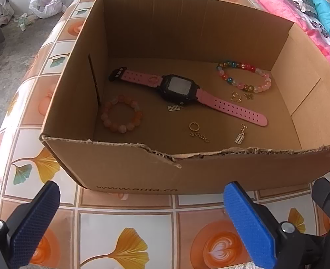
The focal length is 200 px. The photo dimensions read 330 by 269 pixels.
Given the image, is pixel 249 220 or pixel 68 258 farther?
pixel 68 258

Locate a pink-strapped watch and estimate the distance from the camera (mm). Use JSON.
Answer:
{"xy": [179, 92], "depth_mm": 258}

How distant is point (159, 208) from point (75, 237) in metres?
0.091

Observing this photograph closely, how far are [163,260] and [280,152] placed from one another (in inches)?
5.74

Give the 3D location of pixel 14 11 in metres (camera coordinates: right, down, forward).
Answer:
(-1.292, -1.087, 1.175)

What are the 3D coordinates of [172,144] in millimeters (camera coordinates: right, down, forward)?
(10, 12, 238)

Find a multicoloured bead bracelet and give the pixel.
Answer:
[244,76]

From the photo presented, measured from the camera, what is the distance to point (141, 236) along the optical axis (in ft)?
0.595

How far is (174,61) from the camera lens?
1.019 ft

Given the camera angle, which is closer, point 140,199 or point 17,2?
point 140,199

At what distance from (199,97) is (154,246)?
19.0 centimetres

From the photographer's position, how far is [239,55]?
308mm

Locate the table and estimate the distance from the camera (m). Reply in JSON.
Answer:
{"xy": [129, 223], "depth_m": 0.186}

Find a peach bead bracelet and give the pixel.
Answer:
(121, 117)

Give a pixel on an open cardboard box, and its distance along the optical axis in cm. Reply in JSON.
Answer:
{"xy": [139, 167], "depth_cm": 13.1}

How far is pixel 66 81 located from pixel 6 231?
11.0 cm

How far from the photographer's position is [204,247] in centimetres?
18.2

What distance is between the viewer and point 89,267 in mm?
160

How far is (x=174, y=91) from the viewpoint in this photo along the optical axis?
0.846 feet

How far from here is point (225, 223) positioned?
19.6 centimetres

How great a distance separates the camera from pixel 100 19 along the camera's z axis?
0.725 feet

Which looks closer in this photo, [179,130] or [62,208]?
[62,208]
